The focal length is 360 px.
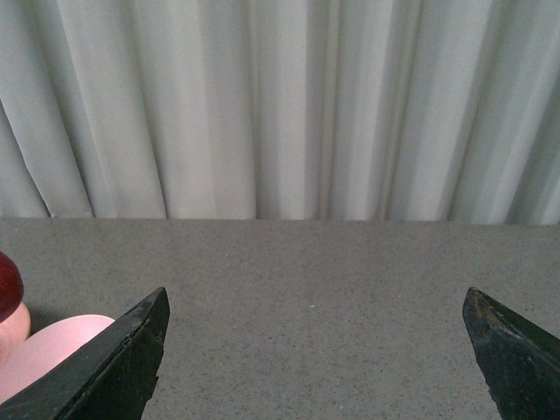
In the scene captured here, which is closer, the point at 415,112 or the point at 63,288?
the point at 63,288

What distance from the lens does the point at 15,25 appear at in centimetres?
52.2

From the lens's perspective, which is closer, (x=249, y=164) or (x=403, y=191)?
(x=249, y=164)

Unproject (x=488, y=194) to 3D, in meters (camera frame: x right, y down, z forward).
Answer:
(0.397, -0.029, 0.682)

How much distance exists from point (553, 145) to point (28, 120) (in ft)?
2.933

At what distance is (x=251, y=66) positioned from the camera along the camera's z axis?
58.4 cm

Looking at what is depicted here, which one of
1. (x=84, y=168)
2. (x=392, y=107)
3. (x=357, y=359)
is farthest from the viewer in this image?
(x=84, y=168)

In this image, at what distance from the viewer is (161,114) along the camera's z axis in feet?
1.995

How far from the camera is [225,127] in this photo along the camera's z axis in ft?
1.987

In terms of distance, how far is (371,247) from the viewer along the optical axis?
61.7 centimetres

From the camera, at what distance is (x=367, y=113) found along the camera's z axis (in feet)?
1.994

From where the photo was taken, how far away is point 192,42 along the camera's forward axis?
1.756ft

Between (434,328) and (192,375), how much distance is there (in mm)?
307

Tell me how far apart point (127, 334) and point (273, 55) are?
55.8 cm

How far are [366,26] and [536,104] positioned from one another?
0.998 ft

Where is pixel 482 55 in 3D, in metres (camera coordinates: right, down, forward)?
(0.312, -0.238, 0.552)

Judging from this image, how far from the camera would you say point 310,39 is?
0.541m

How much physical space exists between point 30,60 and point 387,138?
0.589 m

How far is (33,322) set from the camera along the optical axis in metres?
0.474

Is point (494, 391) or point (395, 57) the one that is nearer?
point (494, 391)

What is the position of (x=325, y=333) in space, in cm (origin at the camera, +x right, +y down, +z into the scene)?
(5.8, 15.7, 45.3)

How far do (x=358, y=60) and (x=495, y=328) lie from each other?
1.857ft

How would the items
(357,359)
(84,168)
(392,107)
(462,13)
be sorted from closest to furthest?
1. (357,359)
2. (462,13)
3. (392,107)
4. (84,168)
